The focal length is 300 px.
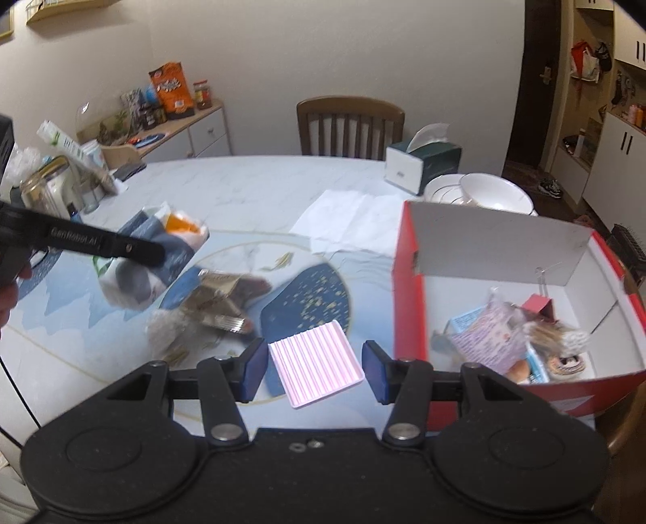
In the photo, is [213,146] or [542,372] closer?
[542,372]

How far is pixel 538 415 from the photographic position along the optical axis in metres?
0.052

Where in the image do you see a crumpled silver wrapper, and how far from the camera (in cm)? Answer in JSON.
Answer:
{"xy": [219, 300], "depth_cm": 31.1}

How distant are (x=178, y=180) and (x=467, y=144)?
1.142 metres

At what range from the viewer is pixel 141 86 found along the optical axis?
3.290ft

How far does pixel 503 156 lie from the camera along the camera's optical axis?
108.8cm

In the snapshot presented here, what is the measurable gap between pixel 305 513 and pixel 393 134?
1216mm

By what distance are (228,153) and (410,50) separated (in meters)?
0.952

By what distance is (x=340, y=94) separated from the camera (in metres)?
1.084

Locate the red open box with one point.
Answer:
[408, 290]

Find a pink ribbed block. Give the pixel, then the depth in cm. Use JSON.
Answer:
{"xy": [315, 365], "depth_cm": 14.8}

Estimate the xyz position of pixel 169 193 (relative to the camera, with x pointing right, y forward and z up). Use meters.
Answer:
(-0.326, 0.596, 0.183)

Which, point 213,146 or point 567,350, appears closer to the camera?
point 567,350

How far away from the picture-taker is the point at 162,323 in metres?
0.310

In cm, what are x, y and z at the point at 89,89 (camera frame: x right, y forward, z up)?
(-86.4, 73.0, 71.2)

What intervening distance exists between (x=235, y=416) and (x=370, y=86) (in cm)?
128.1

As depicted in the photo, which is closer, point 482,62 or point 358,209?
point 358,209

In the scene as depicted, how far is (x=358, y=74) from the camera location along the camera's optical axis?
1008mm

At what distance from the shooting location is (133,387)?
72 millimetres

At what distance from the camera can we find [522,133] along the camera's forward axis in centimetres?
218.0
